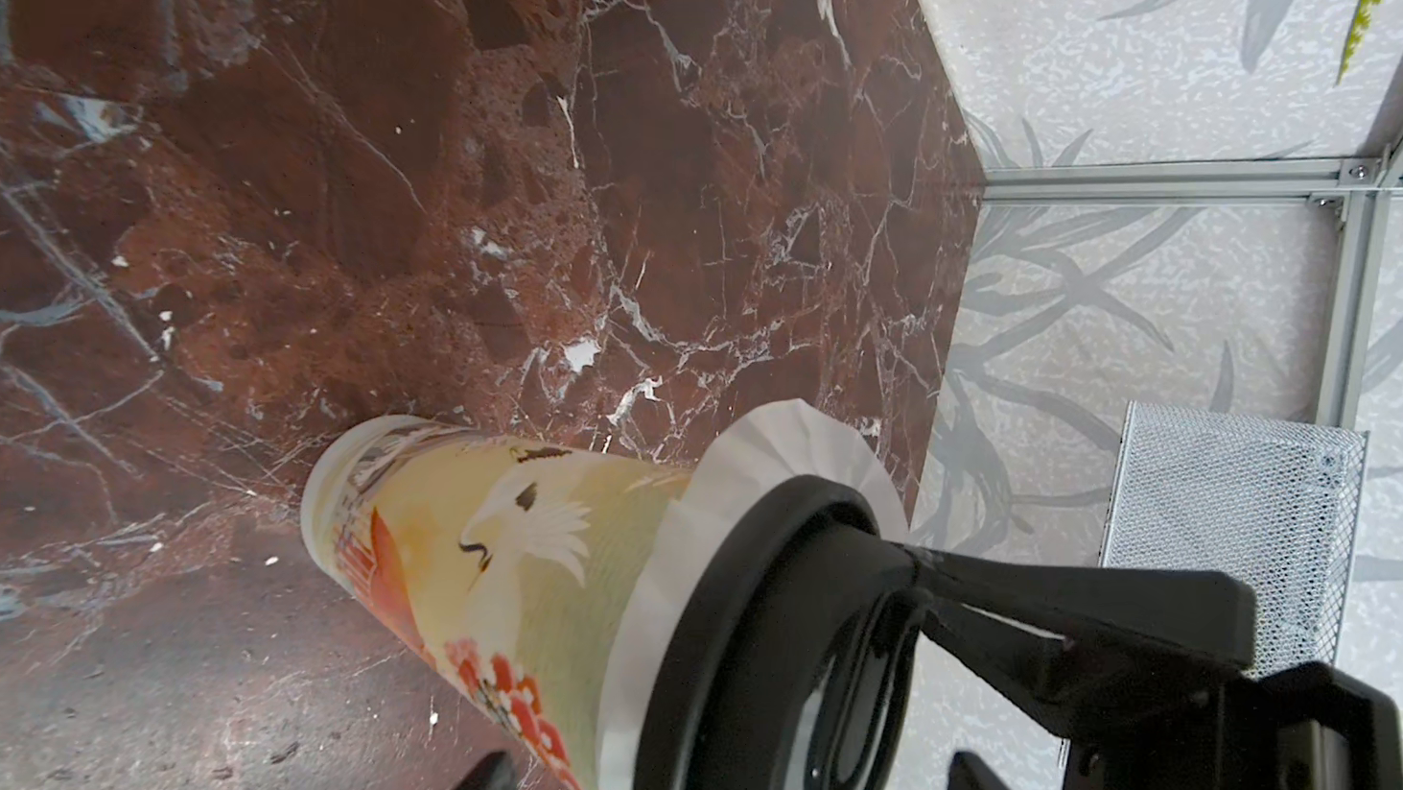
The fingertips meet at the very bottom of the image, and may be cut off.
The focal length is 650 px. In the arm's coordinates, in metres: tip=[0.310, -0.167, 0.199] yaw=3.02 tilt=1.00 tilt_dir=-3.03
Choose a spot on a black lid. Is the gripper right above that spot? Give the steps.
Black lid: pixel (712, 689)
Going straight down, the gripper lands at: (218, 500)
Offset right in the image ≈ 0.014 m
Offset up in the image ≈ 0.000 m
Image right, in the arm's axes = (cos(yaw), sin(yaw)) = (cos(3.02), sin(3.02)) = (-0.993, 0.121)
Image up, in the arm's axes = (-sin(yaw), cos(yaw)) = (-0.121, -0.993)
Move = offset right * image right + offset up * image up = 0.014 * (-0.993, 0.121) + 0.000 * (-0.121, -0.993) = (-0.014, 0.002) m
New position = tip + move = (0.310, -0.167) + (-0.014, 0.002) = (0.296, -0.165) m
Length of the move = sqrt((-0.014)^2 + 0.002^2) = 0.014 m
Lined up (within 0.02 m)? 0.014 < 0.02, so yes
